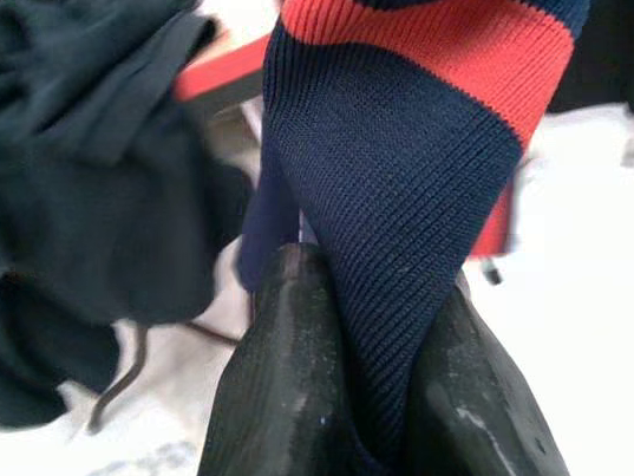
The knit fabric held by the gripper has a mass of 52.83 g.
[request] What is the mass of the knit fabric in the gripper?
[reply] 52.83 g
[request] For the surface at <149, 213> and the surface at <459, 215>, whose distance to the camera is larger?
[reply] The surface at <149, 213> is further away.
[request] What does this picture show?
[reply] A gripper with dark, worn fingers holds a striped ribbed knit fabric, with dark cloth and a bright, blurry area behind it.
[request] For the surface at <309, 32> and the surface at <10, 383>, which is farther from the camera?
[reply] The farther one is the surface at <10, 383>.
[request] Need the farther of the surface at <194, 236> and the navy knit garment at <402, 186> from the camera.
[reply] The surface at <194, 236> is the farther one.
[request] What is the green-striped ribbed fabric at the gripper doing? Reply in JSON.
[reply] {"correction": "the ribbed fabric has a red-orange stripe, not a green one", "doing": "hanging down between the gripper's dark fingers"}
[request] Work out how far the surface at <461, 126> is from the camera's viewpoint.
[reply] It's roughly 0.064 m from the lens.
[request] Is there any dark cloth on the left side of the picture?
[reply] Yes, there is.
